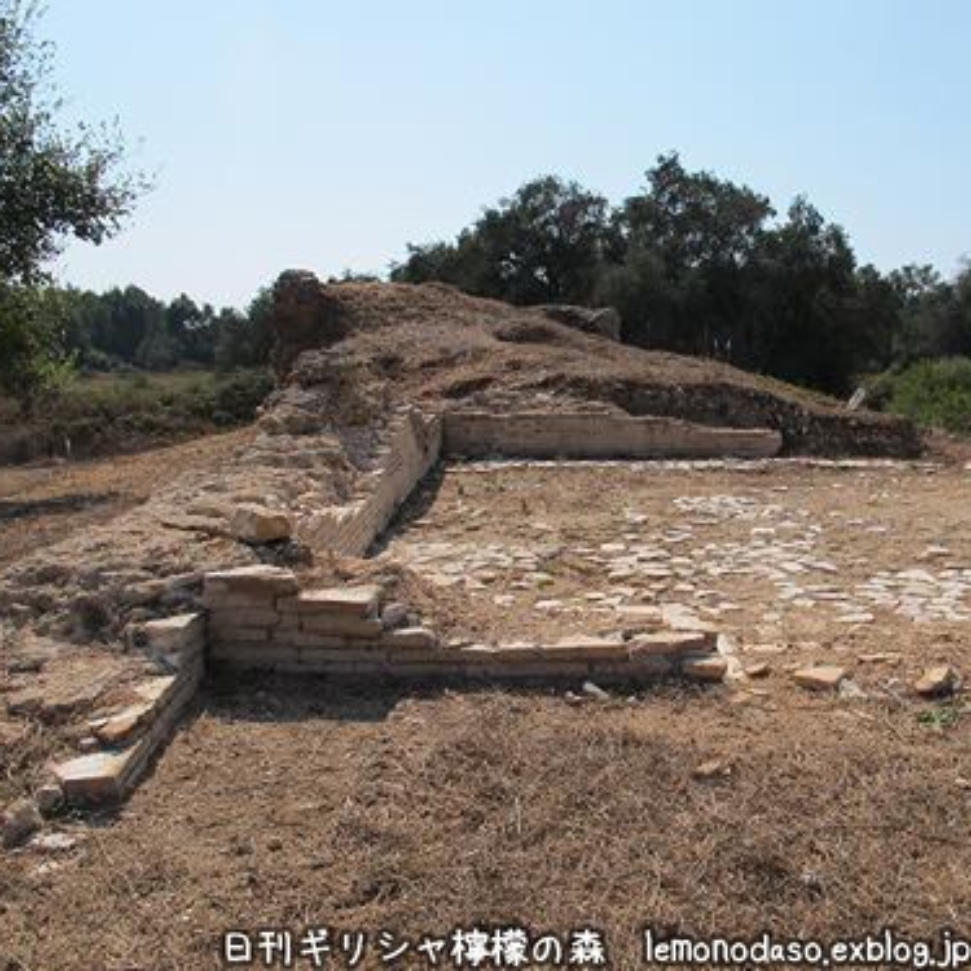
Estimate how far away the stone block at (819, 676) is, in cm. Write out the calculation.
Edges: (792, 677), (846, 677)
Physical size ≈ 22.6 cm
Size in pixels = 846 - 792 = 54 px
Focal length ≈ 1050 px
Distance = focal length · physical size / size in pixels = 1050 · 22.6 / 54 = 439.4 cm
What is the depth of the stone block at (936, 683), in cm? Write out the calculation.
Edges: (914, 683), (959, 683)
Physical size ≈ 18.6 cm
Size in pixels = 959 - 914 = 45 px
Distance = focal length · physical size / size in pixels = 1050 · 18.6 / 45 = 434.0 cm
